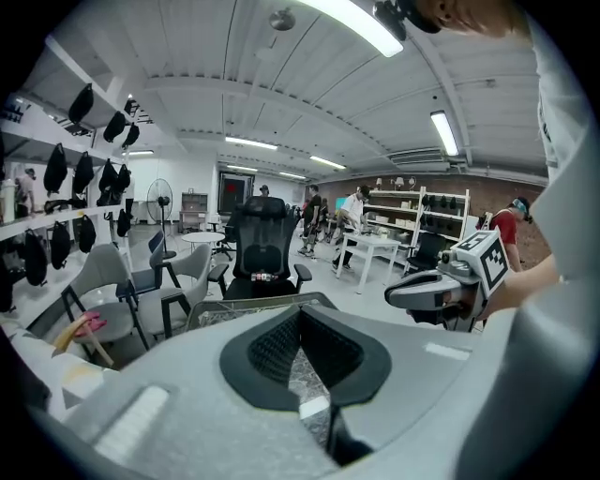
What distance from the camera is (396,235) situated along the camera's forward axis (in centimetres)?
313.5

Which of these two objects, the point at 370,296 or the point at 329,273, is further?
the point at 329,273

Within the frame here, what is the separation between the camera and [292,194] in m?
5.133

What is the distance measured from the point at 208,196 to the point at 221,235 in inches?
135.66

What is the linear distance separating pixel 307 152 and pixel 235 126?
224.7cm

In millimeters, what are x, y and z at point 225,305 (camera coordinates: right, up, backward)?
(-314, -300, -543)

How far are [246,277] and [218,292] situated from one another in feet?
2.588

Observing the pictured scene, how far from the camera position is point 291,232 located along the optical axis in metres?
1.201

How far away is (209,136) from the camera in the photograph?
2.845 metres

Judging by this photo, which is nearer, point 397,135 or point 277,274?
point 277,274

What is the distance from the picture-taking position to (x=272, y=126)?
8.796ft

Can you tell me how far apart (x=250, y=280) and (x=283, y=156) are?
452.2 cm

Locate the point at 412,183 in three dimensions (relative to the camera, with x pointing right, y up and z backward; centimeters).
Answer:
(282.6, 130.9, -276.1)

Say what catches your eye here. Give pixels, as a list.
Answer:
- ceiling strip light (361, 23)

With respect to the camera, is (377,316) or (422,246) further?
(422,246)

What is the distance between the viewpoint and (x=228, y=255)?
249.3 centimetres

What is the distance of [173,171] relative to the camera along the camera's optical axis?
3.338 metres

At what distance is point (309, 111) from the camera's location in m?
1.910
